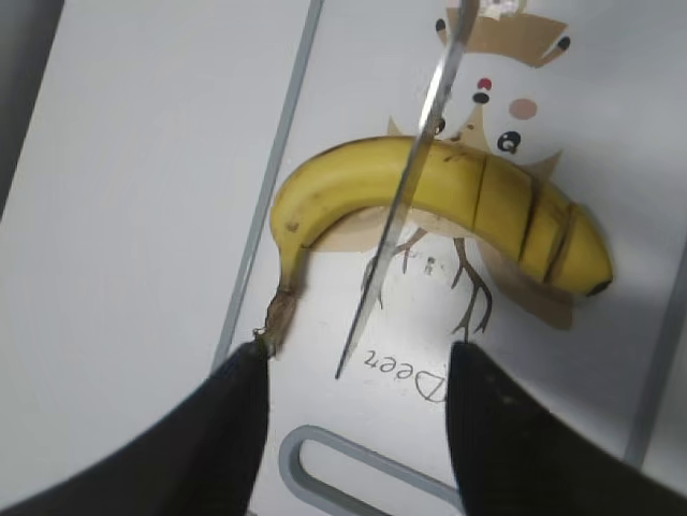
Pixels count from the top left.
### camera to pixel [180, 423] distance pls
8 cm

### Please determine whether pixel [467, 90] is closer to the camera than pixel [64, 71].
yes

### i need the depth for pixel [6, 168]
40 cm

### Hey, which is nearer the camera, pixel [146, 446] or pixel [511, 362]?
pixel [146, 446]

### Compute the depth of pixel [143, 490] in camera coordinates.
6 cm

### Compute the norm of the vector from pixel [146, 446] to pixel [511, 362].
22 cm

